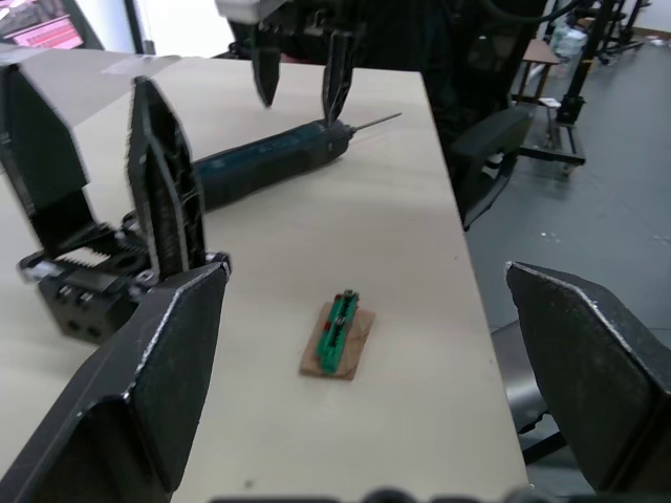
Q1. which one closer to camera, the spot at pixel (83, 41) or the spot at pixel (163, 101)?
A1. The spot at pixel (163, 101).

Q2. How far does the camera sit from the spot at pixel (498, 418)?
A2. 19.5 centimetres.

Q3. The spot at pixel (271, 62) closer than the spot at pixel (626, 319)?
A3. No.

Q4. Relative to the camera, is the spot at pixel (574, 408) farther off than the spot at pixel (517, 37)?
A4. No.

